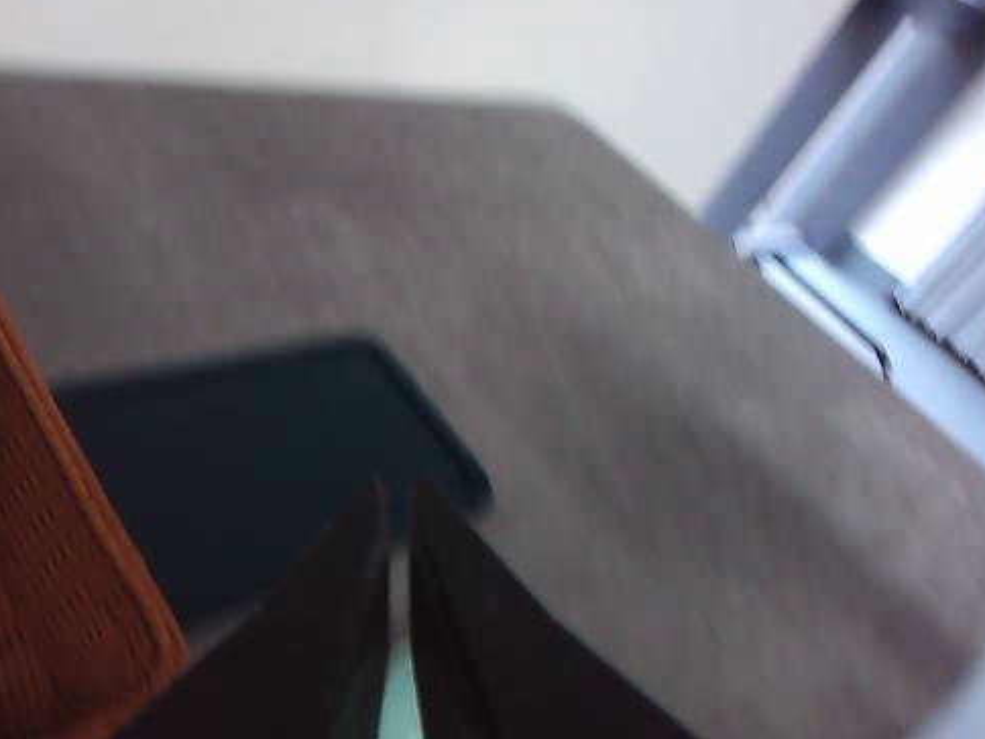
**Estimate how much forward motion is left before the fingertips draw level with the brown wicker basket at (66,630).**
8.5 in.

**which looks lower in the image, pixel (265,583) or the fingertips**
Pixel (265,583).

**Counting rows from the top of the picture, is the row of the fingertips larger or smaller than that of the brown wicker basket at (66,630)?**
Smaller.

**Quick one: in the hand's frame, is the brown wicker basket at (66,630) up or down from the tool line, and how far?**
Down 8.1 in.

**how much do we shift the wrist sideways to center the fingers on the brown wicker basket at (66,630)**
Left 5.7 in.

